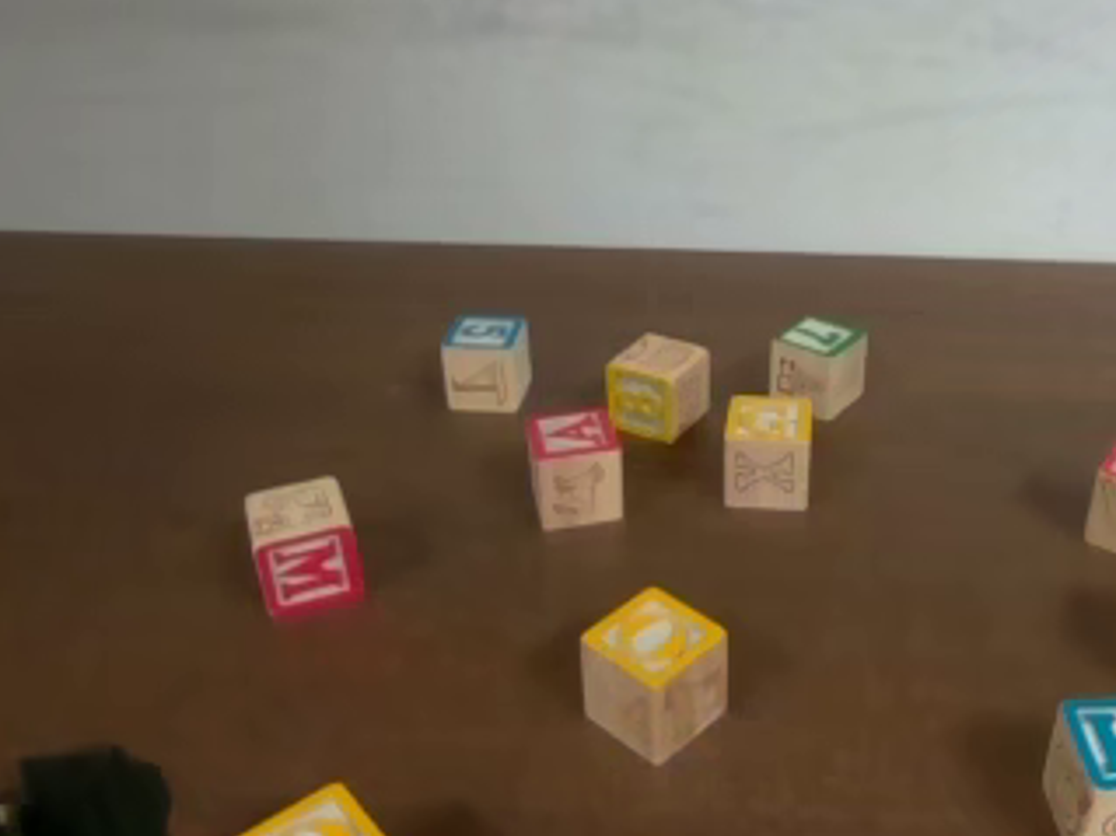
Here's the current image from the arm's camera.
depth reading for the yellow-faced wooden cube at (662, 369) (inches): 18
